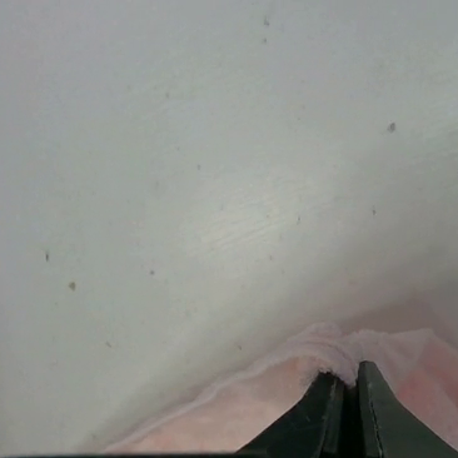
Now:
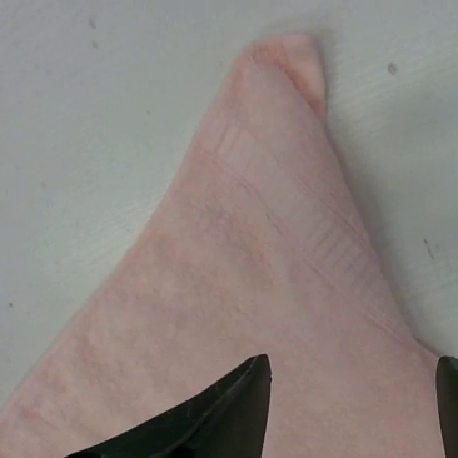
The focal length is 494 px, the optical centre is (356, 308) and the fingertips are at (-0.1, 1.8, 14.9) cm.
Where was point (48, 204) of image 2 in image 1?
[199, 185]
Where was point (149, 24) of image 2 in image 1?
[319, 24]
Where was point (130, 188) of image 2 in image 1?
[276, 177]
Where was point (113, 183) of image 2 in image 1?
[260, 171]
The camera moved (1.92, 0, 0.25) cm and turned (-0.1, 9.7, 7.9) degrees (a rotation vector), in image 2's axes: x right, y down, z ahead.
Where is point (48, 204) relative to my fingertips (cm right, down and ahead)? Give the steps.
Same point in image 1: (199, 185)
Lens distortion: too large to triangulate
Depth ≈ 25.9 cm
Right of the camera ≈ -16.4 cm
Down from the camera ≈ -5.5 cm
From the fingertips = (right, down, depth) - fingertips = (-16.4, -5.5, 25.9) - (-0.1, 1.8, 14.9) = (-16.3, -7.3, 11.0) cm
Between the fingers? no
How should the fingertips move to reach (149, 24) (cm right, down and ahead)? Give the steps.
Same point in image 1: (319, 24)
Lens distortion: small
Without the rotation = (319, 24) rotated by (0.1, -9.7, -7.9) degrees = (192, 27)
Shift in x = 192 - 149 = 43 px
Pixels from centre = 192 - 356 = -164 px
Depth = (focal length · move right - pixels from centre · move ahead) / shift = (494 · 1.92 - (-164) · 0.25) / 43 = (948.48 - (-41)) / 43 = 989.48 / 43 = 23.0 cm
Right of the camera ≈ -9.8 cm
Down from the camera ≈ -13.4 cm
From the fingertips = (right, down, depth) - fingertips = (-9.8, -13.4, 23.0) - (-0.1, 1.8, 14.9) = (-9.7, -15.2, 8.1) cm
Between the fingers? no
